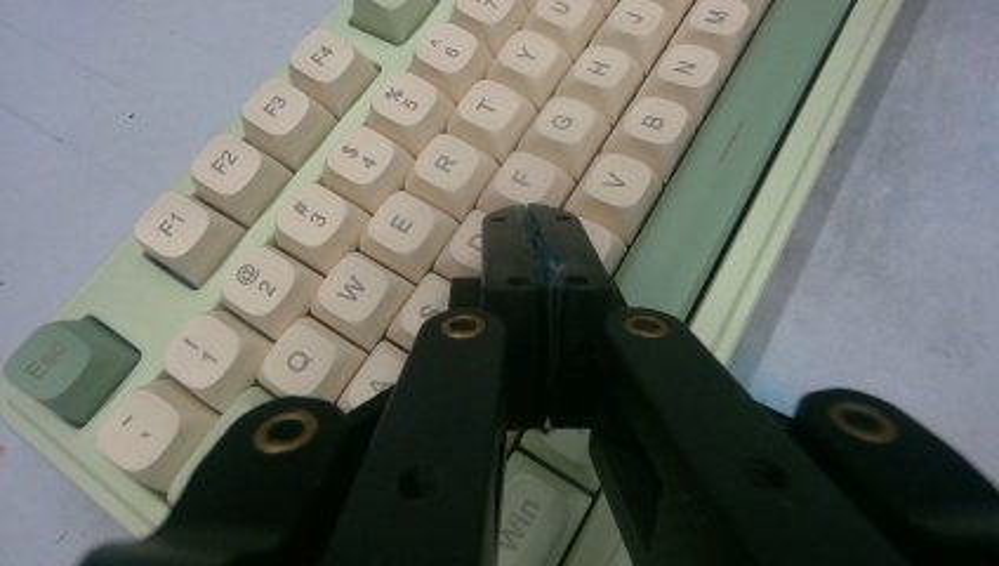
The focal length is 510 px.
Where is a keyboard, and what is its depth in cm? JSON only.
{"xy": [644, 112], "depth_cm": 12.3}
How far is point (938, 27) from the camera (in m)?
0.16
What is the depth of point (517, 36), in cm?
13.5
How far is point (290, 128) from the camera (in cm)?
12.7
